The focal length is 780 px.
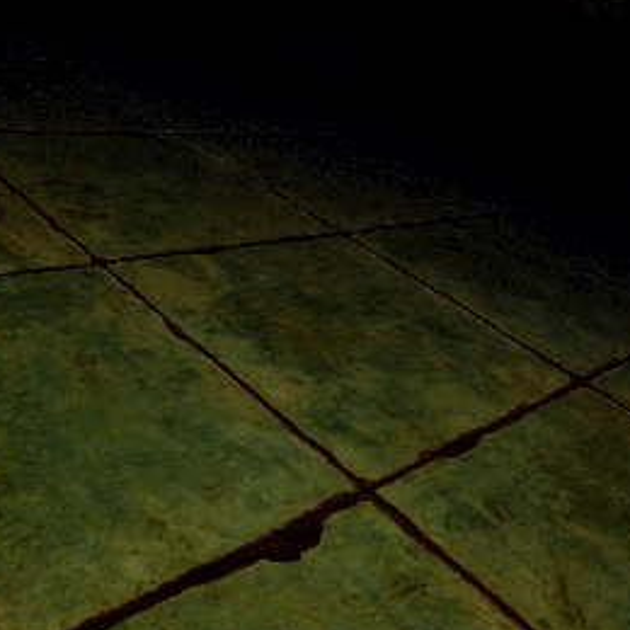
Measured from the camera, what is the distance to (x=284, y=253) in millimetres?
2815

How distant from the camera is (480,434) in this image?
2086 mm

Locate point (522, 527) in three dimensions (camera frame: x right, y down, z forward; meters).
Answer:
(0.47, 0.48, 1.79)

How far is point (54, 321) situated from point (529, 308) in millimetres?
1796

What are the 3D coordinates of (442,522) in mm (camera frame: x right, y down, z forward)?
(281, 457, 1724)

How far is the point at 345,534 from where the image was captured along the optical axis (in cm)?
160

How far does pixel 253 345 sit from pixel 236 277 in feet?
1.37

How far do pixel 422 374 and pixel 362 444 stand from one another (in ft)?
1.54

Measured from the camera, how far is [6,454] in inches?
60.6

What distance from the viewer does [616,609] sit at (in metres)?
1.63

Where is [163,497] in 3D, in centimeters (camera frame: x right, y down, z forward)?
(-30, 36, 155)

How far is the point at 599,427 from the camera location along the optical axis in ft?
7.56

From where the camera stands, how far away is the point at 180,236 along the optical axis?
2.69 meters

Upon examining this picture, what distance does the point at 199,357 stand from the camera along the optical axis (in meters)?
2.04

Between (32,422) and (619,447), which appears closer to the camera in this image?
(32,422)

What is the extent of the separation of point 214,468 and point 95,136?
2.17m

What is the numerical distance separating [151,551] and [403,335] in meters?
1.26

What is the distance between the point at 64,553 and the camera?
137 cm

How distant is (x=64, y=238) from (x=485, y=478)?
146cm
